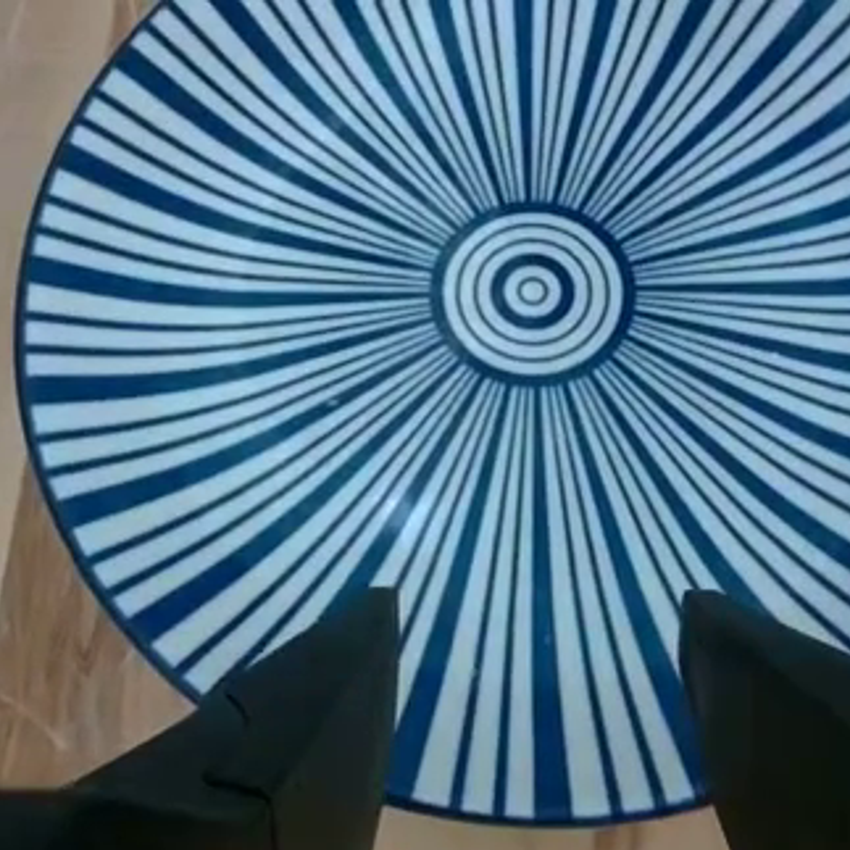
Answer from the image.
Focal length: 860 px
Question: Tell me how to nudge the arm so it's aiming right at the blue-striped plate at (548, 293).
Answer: 0.9 centimetres right; 3.0 centimetres up

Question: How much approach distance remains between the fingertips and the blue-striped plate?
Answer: about 9.7 centimetres

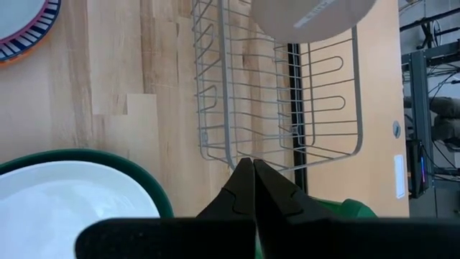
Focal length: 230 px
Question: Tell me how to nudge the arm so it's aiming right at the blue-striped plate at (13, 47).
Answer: 23.9 centimetres left; 5.1 centimetres up

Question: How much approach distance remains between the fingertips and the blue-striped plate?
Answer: about 15.8 centimetres

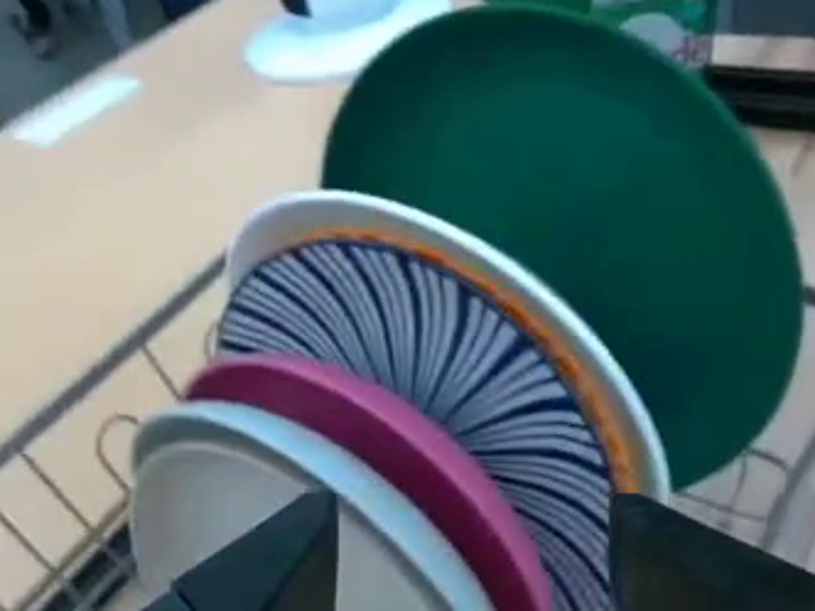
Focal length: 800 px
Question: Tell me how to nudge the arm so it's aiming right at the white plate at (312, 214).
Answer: 4.4 centimetres left; 1.7 centimetres up

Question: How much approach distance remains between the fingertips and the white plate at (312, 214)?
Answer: about 20.4 centimetres

